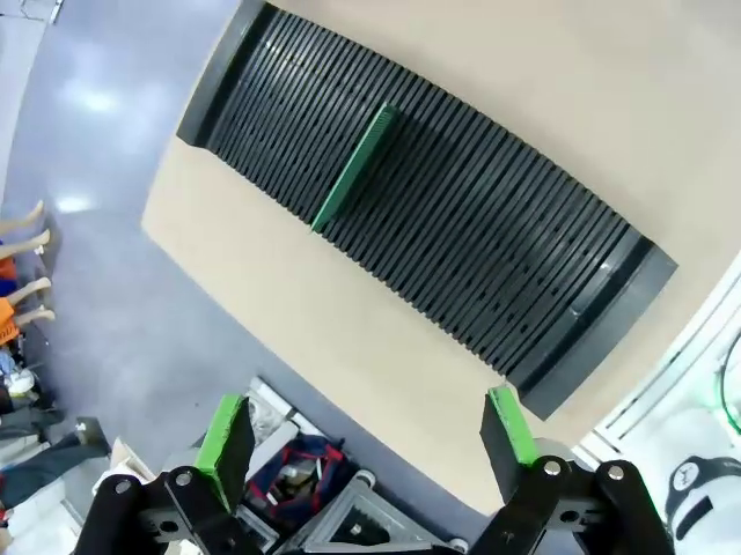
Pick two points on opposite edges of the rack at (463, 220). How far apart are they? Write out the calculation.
Real span ≈ 17.9 cm
Edges: (359, 264), (479, 111)
Span in pixels = √((479 − 359)² + (264 − 111)²) = 194 px
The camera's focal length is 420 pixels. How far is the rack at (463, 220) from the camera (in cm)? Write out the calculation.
Distance from the camera = focal length × real span / span in pixels = 420 × 17.9 / 194 = 38.8 cm
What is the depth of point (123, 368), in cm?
211.9
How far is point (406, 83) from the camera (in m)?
0.34
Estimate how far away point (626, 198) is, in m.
0.32
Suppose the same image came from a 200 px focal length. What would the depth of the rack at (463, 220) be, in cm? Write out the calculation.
Distance from the camera = focal length × real span / span in pixels = 200 × 17.9 / 194 = 18.5 cm
